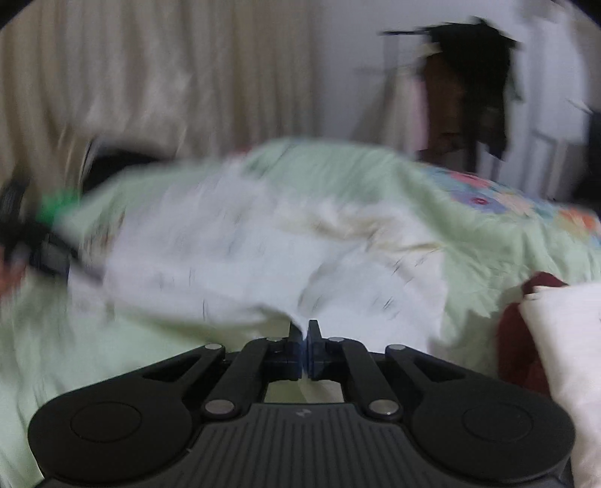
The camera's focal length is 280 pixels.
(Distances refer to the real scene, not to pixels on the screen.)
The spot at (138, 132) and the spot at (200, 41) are 56.1 centimeters apart.
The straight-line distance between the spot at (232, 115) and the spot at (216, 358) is 145.6 centimeters.
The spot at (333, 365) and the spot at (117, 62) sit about 118.2 centimeters from each other.
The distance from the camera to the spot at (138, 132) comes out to 80.3 centimeters.
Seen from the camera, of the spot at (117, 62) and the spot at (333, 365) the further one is the spot at (117, 62).
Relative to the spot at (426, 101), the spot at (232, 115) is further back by 31.9 centimeters.
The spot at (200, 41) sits 92.0 centimeters from the camera.
